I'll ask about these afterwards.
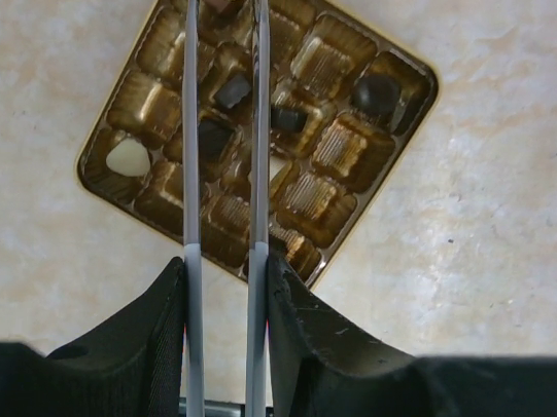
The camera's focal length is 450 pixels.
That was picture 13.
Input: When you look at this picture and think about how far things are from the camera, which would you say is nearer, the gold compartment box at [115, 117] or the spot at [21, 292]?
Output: The closer one is the gold compartment box at [115, 117].
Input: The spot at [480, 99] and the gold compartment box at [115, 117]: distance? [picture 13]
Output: Close to 25.8 cm.
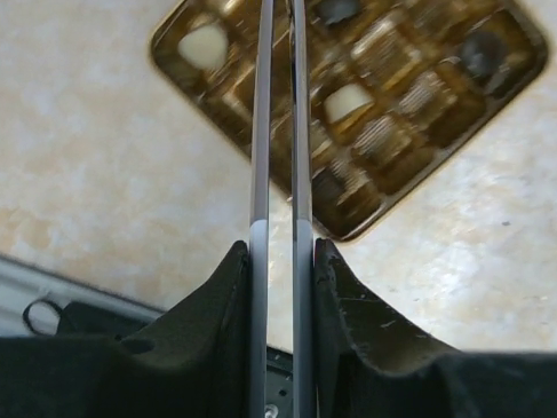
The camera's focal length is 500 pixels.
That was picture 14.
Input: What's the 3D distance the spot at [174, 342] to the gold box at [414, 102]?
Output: Around 28.7 cm, point to point.
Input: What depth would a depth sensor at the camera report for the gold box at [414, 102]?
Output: Close to 32.7 cm.
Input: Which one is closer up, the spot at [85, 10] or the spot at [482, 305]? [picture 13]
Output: Should be the spot at [85, 10].
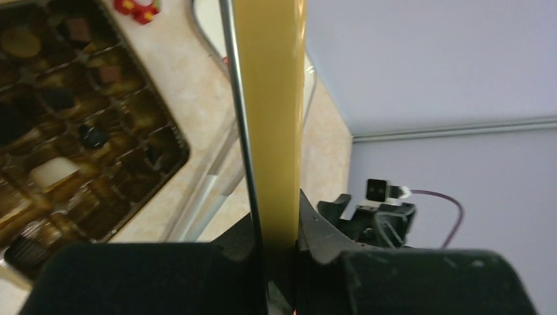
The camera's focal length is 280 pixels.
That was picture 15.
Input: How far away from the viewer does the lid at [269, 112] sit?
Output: Close to 5.5 cm.
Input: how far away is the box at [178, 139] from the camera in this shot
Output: Looks like 31.2 cm.
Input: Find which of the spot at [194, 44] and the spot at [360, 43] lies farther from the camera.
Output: The more distant is the spot at [360, 43].
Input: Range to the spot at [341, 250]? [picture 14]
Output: It's 37.8 cm away.
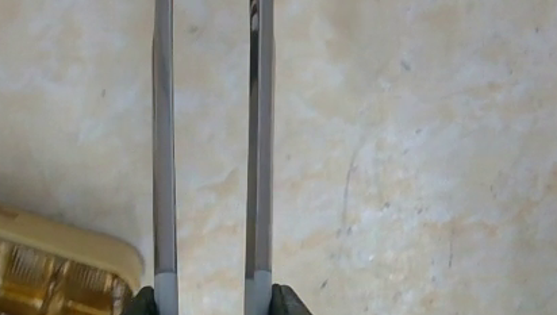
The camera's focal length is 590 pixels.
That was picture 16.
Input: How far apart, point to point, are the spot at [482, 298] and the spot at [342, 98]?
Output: Somewhere around 16.4 cm.
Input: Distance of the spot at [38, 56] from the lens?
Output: About 33.0 cm from the camera.
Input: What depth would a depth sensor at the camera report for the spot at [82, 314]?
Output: I'd say 31.4 cm.
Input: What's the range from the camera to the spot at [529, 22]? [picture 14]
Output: Its depth is about 27.4 cm.
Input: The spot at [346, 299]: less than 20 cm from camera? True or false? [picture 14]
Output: True.
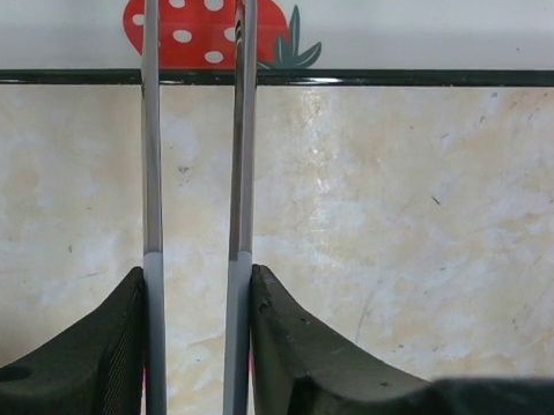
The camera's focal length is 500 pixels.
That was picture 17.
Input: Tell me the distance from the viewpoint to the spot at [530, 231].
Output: I'd estimate 28.9 cm.
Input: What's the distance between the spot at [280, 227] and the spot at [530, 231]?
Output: 14.0 cm
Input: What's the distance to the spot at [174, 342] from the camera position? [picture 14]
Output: Maybe 7.7 cm.
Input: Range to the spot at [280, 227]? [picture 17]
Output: I'd estimate 24.5 cm.
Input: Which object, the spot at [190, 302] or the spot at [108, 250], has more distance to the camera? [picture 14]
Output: The spot at [108, 250] is further away.
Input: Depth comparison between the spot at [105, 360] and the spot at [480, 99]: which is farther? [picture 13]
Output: Looks like the spot at [480, 99].
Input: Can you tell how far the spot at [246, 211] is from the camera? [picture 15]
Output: It's about 10.8 cm away.
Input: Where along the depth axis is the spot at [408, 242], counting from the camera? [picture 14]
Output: Around 37.4 cm.
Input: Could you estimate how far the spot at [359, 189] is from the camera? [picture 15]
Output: Its depth is about 100.4 cm.
